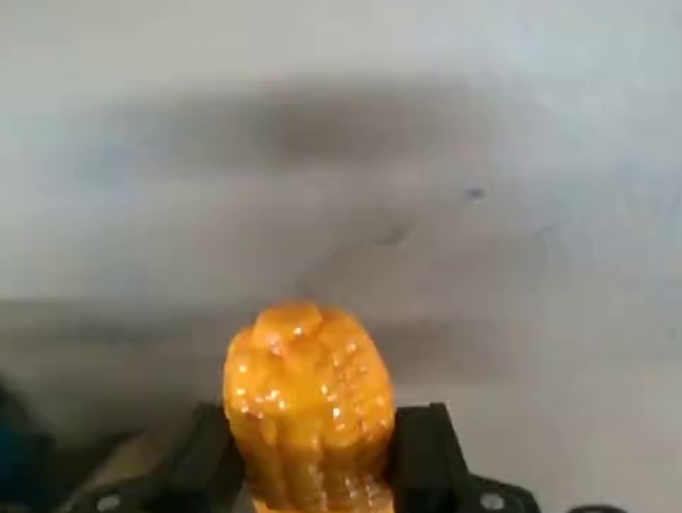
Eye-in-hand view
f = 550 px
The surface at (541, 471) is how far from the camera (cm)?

22.7

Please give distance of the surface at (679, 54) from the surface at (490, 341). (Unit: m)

0.121

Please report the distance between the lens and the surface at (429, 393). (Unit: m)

0.225

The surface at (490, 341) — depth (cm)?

21.5

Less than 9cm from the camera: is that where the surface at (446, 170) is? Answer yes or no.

No

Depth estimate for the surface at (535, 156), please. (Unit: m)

0.194

